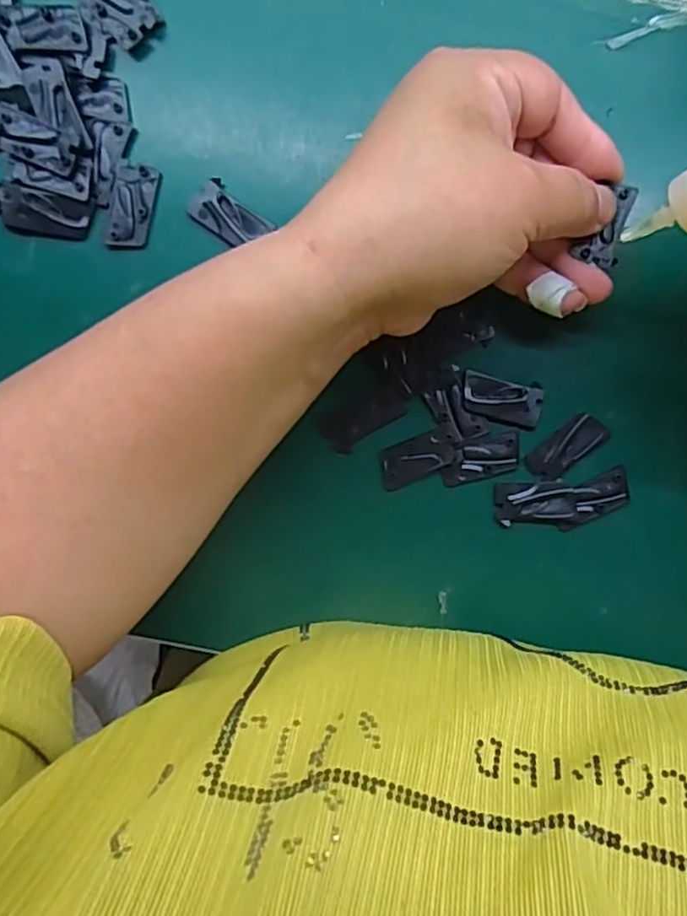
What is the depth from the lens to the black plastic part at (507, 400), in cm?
28.3
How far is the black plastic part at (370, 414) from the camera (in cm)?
28.2
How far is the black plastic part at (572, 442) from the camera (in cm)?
28.3
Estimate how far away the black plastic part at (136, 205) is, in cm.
27.4
